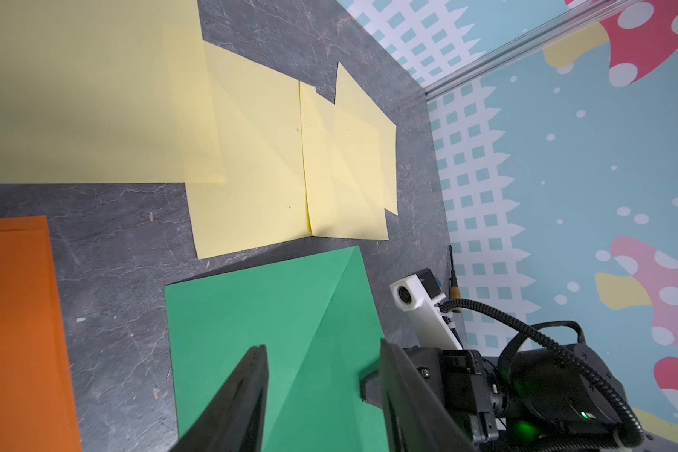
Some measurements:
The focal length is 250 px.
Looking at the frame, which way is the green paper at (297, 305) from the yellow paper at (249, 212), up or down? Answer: Down
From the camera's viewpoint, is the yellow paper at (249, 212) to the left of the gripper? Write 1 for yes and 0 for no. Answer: 1
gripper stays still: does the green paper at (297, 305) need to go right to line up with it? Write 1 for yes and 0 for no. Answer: 1
